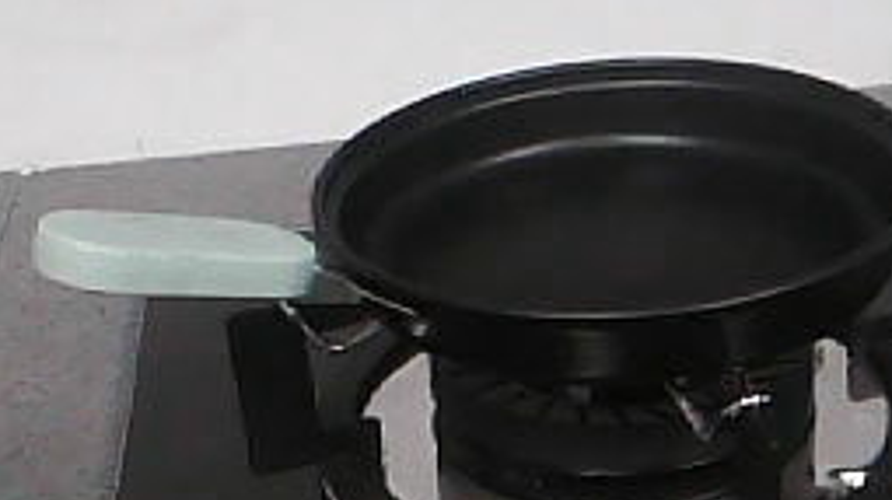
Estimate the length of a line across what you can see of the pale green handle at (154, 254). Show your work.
Physical size ≈ 6.2 cm
Edges: (35, 249), (315, 262)
Size in pixels = √((315 - 35)² + (262 - 249)²) = 280 px
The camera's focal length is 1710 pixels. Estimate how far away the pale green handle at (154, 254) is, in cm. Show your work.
Depth = focal length × physical size / size in pixels = 1710 × 6.2 / 280 = 37.9 cm
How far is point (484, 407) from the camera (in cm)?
45.9
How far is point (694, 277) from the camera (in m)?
0.476
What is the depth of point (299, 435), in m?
0.471
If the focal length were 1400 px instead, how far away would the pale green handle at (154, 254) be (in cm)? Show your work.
Depth = focal length × physical size / size in pixels = 1400 × 6.2 / 280 = 31.0 cm
